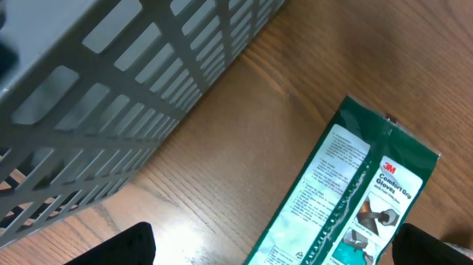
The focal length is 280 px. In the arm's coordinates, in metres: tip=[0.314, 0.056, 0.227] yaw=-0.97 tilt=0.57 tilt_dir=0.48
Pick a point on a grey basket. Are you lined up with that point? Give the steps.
Grey basket: pixel (95, 100)
Going straight down, the gripper lands at: (254, 191)
Gap right in the image ≈ -0.079 m
Gap up in the image ≈ 0.054 m
Image right, in the arm's axes = (cos(yaw), sin(yaw)) = (cos(-0.97), sin(-0.97)) = (0.565, -0.825)
Image up, in the arm's axes = (-sin(yaw), cos(yaw)) = (0.825, 0.565)
Move = gap right × image right + gap up × image up = -0.079 × (0.565, -0.825) + 0.054 × (0.825, 0.565) = (0.000, 0.096) m
New position = tip + move = (0.314, 0.056) + (0.000, 0.096) = (0.314, 0.152) m
Distance to move = √(0.000² + 0.096²) = 0.096 m
Lined up (within 0.02 m)? 0.096 ≥ 0.02, so no
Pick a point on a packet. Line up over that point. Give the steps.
Packet: pixel (368, 168)
Going straight down, the gripper lands at: (254, 191)
Gap right in the image ≈ 0.133 m
Gap up in the image ≈ 0.028 m
Image right, in the arm's axes = (cos(yaw), sin(yaw)) = (cos(-0.97), sin(-0.97)) = (0.565, -0.825)
Image up, in the arm's axes = (-sin(yaw), cos(yaw)) = (0.825, 0.565)
Move = gap right × image right + gap up × image up = 0.133 × (0.565, -0.825) + 0.028 × (0.825, 0.565) = (0.098, -0.094) m
New position = tip + move = (0.314, 0.056) + (0.098, -0.094) = (0.412, -0.038) m
Distance to move = √(0.098² + (-0.094)²) = 0.136 m
Already lined up (within 0.02 m)? 0.136 ≥ 0.02, so no
